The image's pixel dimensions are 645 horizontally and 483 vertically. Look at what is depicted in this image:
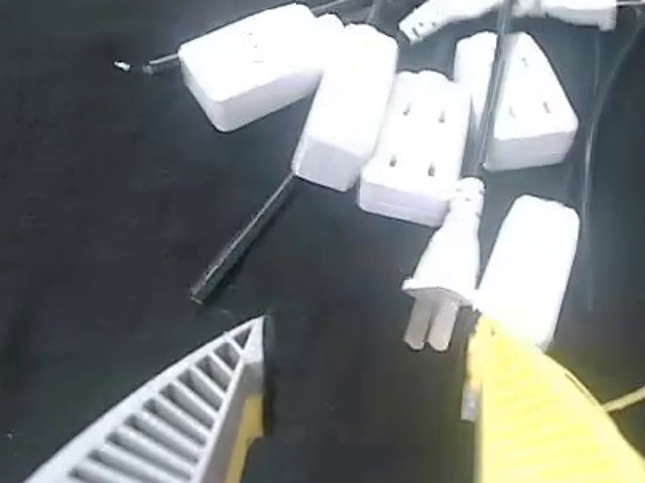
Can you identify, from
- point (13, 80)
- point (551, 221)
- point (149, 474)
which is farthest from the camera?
point (13, 80)

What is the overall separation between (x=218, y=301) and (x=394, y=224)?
0.061 m

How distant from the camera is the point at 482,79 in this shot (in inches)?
9.36

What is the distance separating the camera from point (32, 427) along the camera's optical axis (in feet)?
0.686

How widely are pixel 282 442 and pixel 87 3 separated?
7.43 inches

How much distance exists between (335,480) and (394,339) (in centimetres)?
4.3

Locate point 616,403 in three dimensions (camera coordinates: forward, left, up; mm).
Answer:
(206, -83, -46)

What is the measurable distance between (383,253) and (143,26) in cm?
13.3

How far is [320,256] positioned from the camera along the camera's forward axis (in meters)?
0.231

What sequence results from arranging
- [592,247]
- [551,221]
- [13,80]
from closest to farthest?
[551,221] < [592,247] < [13,80]

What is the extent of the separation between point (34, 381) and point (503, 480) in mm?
165

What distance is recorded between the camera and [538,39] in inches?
10.66

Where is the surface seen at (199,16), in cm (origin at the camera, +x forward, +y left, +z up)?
(28.2, 4.8, 8.8)

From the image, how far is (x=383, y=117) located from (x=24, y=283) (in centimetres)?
12.3

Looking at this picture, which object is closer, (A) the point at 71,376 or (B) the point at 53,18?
(A) the point at 71,376

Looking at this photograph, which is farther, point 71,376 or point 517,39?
point 517,39

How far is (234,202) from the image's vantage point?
241 millimetres

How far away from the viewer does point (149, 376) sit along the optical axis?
21.4 centimetres

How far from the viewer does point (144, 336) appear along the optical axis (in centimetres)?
22.0

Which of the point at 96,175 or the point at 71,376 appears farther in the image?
the point at 96,175

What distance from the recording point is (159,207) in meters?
0.241

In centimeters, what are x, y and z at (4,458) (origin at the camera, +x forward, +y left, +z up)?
(20.5, 8.7, -5.9)

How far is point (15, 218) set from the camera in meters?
0.241
